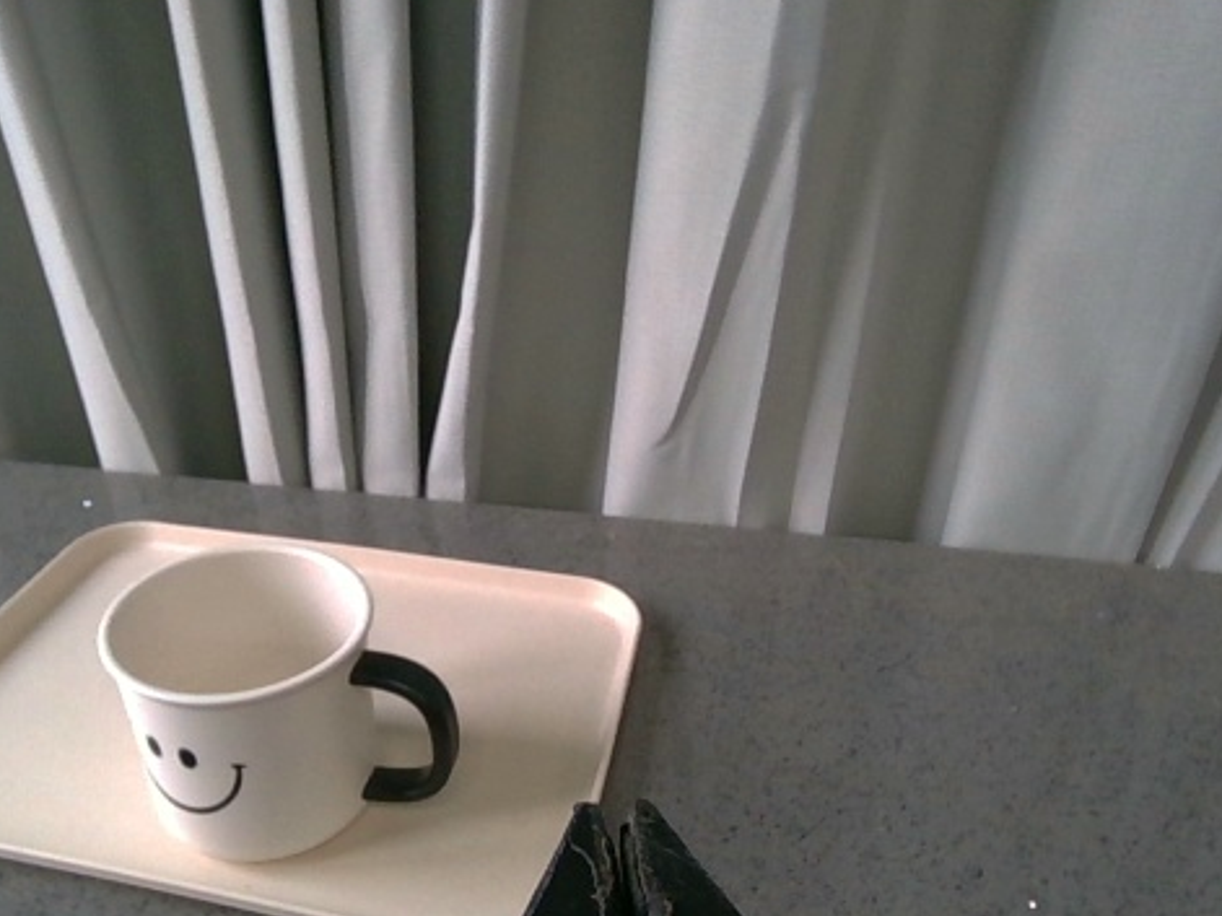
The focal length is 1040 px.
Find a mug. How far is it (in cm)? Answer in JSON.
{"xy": [239, 665], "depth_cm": 41.9}
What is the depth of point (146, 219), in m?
0.567
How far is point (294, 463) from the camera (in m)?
0.623
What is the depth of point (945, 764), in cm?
42.9
